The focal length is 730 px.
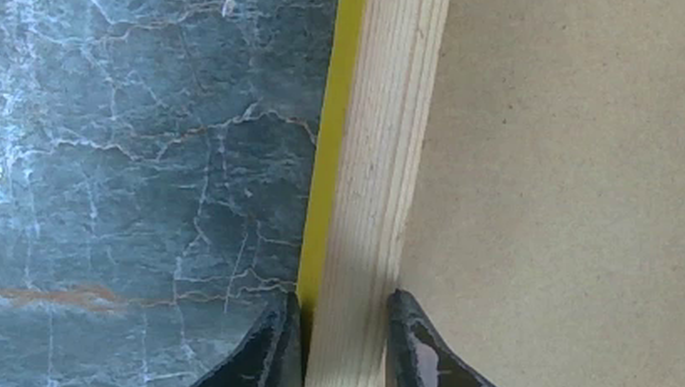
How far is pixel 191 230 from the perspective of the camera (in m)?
0.147

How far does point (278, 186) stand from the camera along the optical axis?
0.486 feet

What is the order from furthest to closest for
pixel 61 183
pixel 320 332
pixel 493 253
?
1. pixel 493 253
2. pixel 61 183
3. pixel 320 332

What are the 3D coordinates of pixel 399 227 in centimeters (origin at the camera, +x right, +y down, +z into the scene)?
(1.1, 0.6, 13.7)

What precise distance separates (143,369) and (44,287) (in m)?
0.027

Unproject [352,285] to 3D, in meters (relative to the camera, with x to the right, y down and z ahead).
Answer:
(0.002, 0.017, 0.136)

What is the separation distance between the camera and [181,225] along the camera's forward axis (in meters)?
0.146

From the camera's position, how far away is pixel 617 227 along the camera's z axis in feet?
0.543

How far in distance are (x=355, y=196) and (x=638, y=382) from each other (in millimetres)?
100

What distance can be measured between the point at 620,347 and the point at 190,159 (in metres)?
0.113

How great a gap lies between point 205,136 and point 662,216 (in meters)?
0.106

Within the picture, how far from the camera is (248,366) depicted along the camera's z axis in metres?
0.099

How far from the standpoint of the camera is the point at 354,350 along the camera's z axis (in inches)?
4.23

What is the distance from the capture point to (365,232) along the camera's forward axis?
13.5cm

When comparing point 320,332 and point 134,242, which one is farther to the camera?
point 134,242

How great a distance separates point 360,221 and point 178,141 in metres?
0.039

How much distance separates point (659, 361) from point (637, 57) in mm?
78

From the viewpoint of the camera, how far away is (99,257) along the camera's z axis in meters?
0.144

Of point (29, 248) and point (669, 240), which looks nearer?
point (29, 248)

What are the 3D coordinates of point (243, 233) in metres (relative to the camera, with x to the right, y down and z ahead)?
(-0.020, 0.008, 0.149)

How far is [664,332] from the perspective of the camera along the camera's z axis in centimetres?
17.8

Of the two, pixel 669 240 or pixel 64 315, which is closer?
pixel 64 315

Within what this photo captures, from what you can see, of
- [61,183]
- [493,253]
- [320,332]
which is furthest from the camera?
[493,253]
